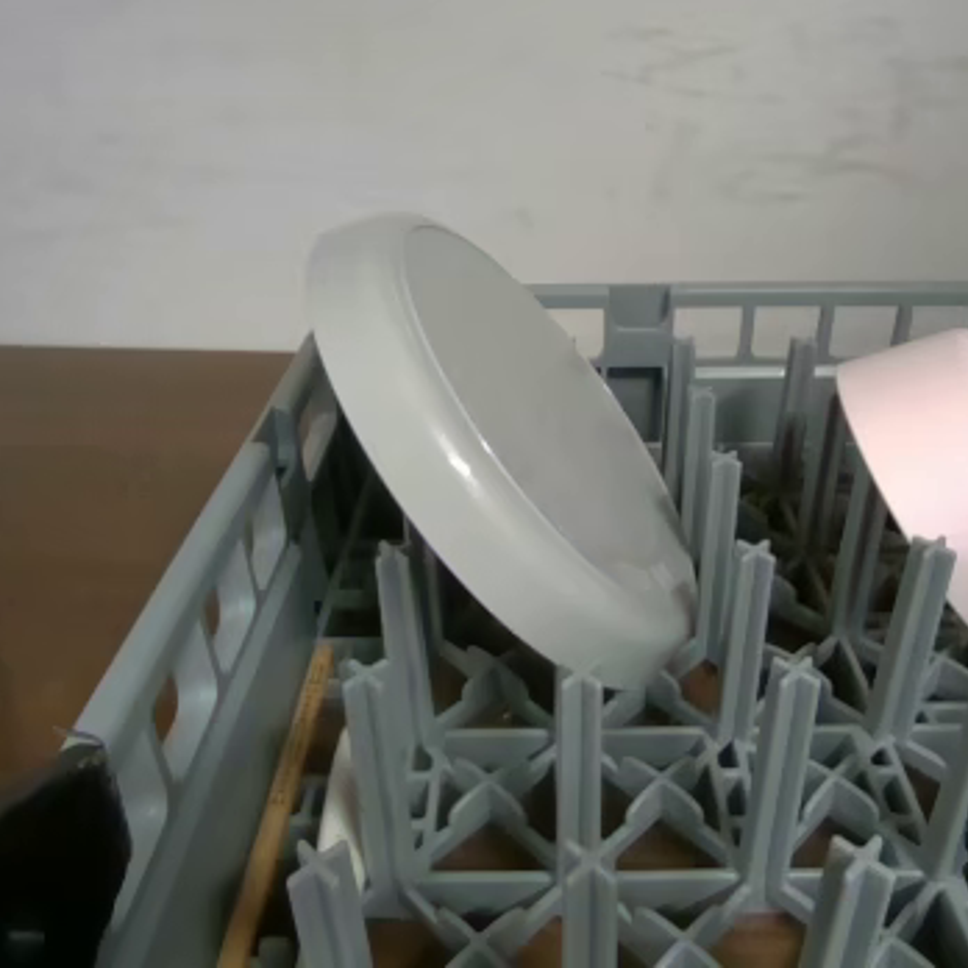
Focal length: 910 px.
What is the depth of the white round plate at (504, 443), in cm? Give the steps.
True size ~ 16.1 cm
Edge pixels: (348, 229), (660, 666)
Size in the image = sqrt((660 - 348)**2 + (666 - 229)**2) = 537 px
Distance from the camera = focal length * true size / size in the image = 910 * 16.1 / 537 = 27.3 cm
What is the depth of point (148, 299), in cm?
63.6
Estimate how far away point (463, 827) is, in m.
0.27
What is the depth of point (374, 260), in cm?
25.6
